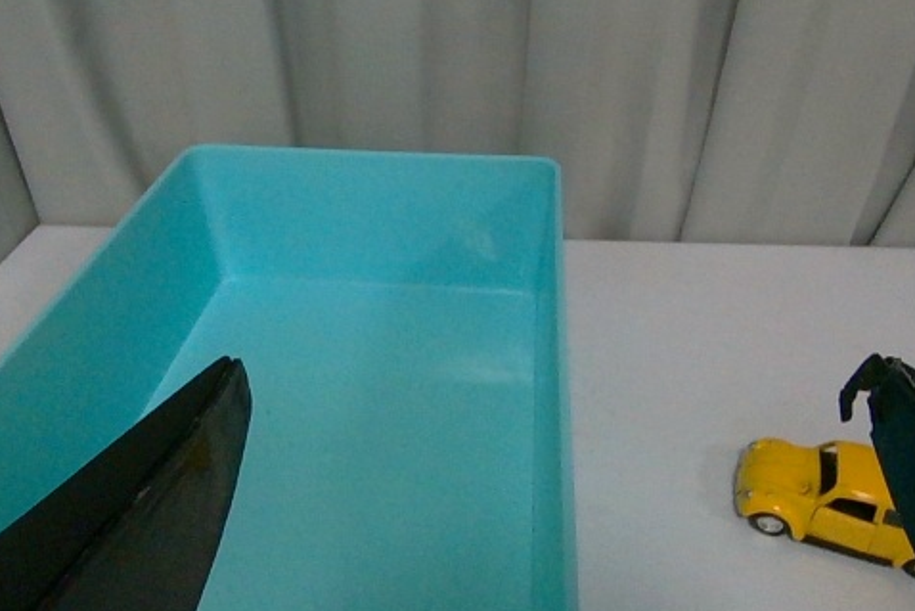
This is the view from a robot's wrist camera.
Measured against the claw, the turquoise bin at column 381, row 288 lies left.
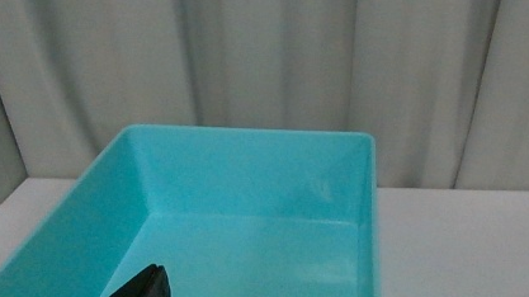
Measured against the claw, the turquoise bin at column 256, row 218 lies left.
